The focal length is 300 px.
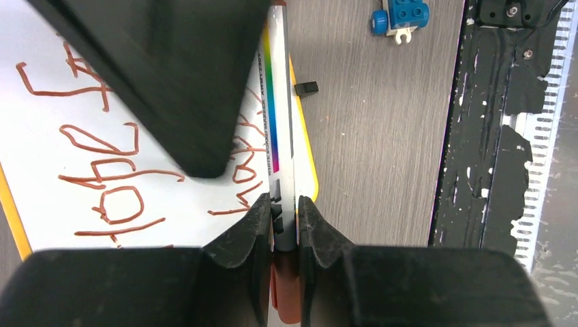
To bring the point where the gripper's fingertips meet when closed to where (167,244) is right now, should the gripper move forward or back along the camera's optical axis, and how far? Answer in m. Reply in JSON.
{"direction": "forward", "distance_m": 0.096}

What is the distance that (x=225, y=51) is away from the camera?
0.255ft

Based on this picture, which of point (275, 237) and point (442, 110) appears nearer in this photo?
point (275, 237)

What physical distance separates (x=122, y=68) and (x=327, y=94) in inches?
12.98

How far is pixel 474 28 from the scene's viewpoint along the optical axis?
359mm

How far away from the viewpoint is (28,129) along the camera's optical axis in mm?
191

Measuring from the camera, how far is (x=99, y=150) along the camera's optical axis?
0.216 metres

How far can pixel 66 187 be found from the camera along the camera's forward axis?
20.2cm

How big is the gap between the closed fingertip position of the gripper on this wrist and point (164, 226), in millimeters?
143

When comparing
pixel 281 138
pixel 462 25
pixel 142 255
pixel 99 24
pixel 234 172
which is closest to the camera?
pixel 142 255

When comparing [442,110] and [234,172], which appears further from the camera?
[442,110]

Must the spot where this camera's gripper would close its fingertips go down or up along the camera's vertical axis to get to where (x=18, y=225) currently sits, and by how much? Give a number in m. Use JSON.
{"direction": "down", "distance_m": 0.021}

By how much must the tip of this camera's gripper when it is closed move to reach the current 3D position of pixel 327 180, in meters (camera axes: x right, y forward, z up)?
(0.054, 0.239, -0.002)

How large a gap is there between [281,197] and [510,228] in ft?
1.288

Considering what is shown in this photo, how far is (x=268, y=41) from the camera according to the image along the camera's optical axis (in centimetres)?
9.6

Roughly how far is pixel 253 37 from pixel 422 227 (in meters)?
0.376

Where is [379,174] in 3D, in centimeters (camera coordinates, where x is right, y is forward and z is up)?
(11.9, 38.3, -1.1)

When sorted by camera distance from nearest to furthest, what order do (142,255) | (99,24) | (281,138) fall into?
(142,255), (99,24), (281,138)

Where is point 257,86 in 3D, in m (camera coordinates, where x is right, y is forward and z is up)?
(-0.034, 0.316, 0.084)

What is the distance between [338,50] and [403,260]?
1.237 feet

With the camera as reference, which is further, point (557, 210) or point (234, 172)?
point (557, 210)

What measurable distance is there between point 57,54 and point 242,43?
0.653 feet

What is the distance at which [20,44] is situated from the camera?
0.626 feet

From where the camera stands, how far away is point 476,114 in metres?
0.368

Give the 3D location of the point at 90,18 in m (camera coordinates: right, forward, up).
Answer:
(-0.043, 0.063, 0.032)

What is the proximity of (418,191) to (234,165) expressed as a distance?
0.241 meters

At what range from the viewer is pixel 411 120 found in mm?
375
